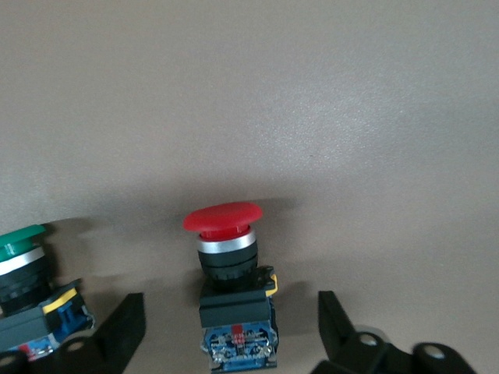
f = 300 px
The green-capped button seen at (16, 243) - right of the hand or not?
No.
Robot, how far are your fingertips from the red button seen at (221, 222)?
Something like 0.05 metres.
